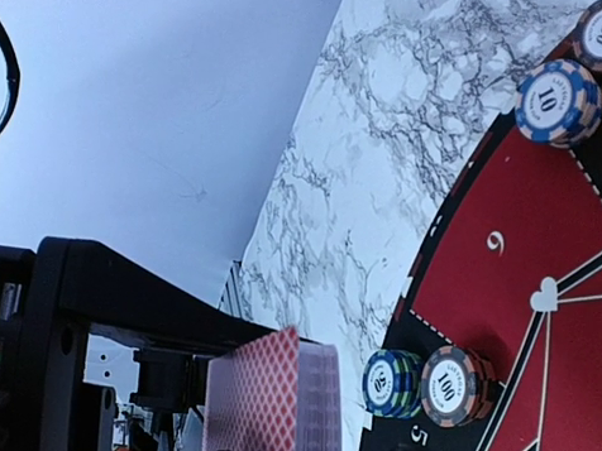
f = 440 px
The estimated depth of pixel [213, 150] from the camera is 60.1 cm.
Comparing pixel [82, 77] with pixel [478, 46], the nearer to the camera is pixel [478, 46].
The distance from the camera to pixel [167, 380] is 44.8 cm.
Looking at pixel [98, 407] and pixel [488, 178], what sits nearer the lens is pixel [98, 407].
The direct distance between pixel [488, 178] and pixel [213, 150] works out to 45.0 cm.
